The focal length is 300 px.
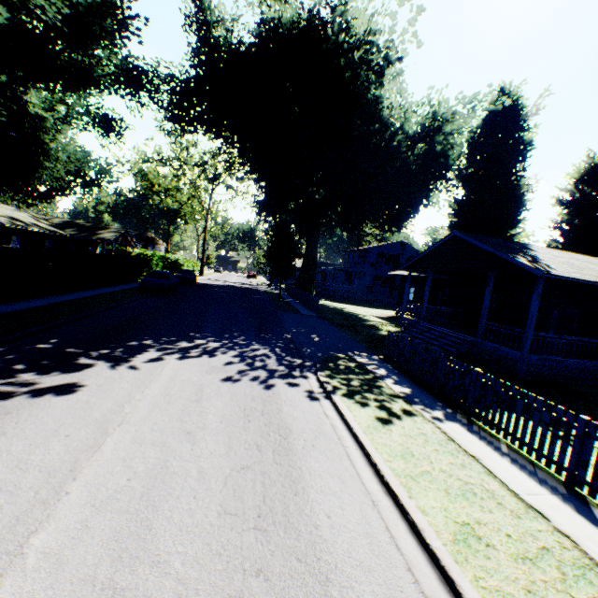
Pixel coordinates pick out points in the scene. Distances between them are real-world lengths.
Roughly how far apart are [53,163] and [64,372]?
146 feet

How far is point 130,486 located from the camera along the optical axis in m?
3.93

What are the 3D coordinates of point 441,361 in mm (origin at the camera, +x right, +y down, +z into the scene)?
(4311, 1880, 9047)

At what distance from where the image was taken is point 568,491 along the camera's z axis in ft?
16.6

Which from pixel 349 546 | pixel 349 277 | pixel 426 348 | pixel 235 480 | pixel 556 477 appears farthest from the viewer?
pixel 349 277

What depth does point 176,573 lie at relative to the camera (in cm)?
294

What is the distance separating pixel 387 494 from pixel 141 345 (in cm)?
851

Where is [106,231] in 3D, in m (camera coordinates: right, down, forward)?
(-25.75, -9.04, 39.91)

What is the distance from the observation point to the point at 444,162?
2414 centimetres

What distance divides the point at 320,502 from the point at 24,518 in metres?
3.45

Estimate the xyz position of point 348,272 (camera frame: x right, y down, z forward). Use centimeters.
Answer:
(873, -465, 5219)

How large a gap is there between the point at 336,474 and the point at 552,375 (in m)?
14.8

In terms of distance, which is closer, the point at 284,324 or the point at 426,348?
the point at 426,348

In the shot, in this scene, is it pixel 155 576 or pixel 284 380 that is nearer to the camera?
pixel 155 576

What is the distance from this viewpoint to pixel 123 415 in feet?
18.2

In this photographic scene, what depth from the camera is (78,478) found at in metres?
3.93

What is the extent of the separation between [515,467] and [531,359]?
9219mm

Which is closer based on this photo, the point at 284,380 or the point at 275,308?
the point at 284,380

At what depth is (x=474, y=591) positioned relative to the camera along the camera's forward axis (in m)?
3.09

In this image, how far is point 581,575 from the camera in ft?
11.4

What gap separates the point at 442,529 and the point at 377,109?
30299mm

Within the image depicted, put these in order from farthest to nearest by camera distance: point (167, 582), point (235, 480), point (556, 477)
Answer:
point (556, 477) > point (235, 480) > point (167, 582)

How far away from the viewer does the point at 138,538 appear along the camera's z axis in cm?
323
